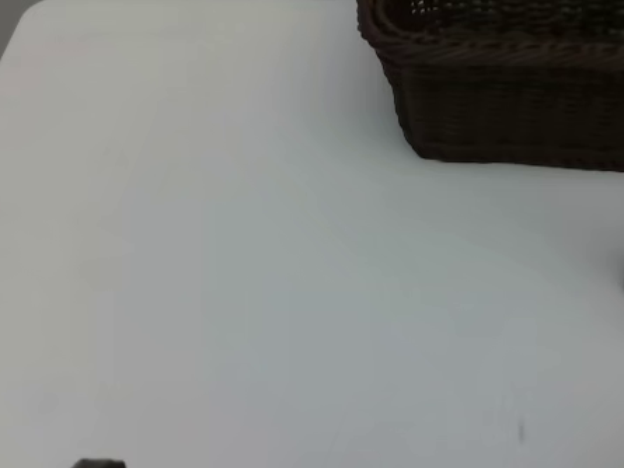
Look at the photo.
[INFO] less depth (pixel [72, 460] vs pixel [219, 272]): pixel [72, 460]
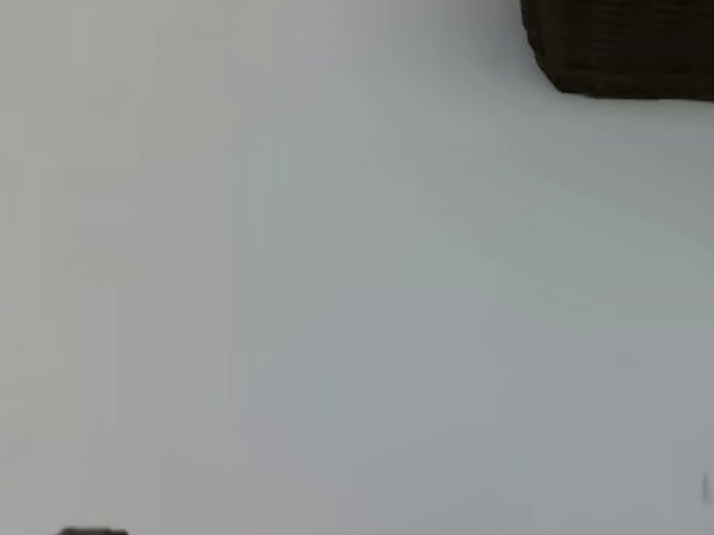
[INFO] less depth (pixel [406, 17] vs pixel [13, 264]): pixel [13, 264]
